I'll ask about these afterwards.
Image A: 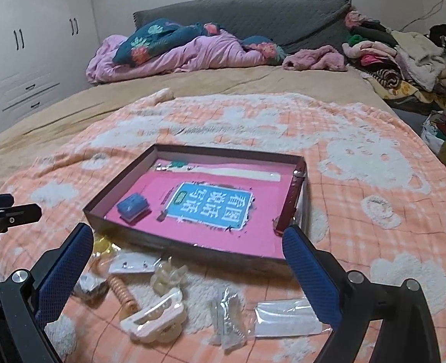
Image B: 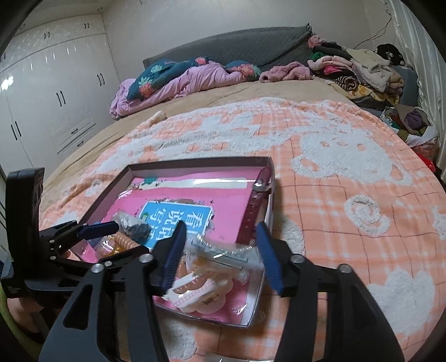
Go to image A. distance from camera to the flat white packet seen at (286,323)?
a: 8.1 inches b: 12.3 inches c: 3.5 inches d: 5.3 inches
a
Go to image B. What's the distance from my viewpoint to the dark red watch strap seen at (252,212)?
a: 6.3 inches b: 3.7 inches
a
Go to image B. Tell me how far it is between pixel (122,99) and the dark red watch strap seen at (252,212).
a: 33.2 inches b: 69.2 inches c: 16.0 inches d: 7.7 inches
b
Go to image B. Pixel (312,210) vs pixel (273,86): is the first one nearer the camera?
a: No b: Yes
b
